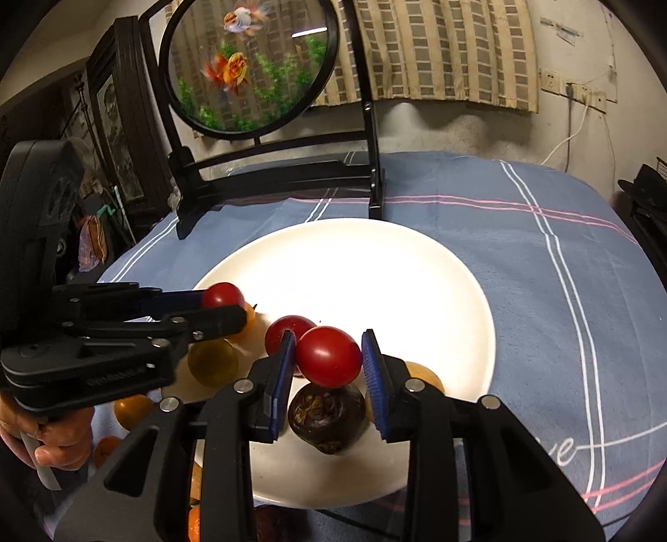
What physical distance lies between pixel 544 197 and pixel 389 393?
1.242 ft

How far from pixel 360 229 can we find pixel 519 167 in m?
0.353

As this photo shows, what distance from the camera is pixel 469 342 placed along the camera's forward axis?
0.149 m

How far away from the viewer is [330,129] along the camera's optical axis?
2.887 feet

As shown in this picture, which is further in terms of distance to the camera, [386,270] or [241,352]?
[386,270]

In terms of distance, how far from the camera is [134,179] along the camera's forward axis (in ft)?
3.855

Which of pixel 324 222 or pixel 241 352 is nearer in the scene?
pixel 241 352

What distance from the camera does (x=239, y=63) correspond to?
0.842 feet

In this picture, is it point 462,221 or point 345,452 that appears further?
point 462,221

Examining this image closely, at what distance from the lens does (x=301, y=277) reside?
250mm

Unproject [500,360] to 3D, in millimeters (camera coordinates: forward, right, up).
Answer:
(148, 123, -64)

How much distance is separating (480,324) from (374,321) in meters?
0.082

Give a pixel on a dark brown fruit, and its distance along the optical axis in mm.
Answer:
(329, 421), 122 mm

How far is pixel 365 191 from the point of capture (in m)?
0.385

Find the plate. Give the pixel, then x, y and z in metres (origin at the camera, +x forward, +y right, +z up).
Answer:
[375, 271], at (0.233, 0.042, 0.001)

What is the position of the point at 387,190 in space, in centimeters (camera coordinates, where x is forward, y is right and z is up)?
(36.1, 8.4, 12.1)

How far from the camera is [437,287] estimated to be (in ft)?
0.639

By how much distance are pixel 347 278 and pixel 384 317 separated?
56 millimetres

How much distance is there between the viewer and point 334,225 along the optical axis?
0.266 meters
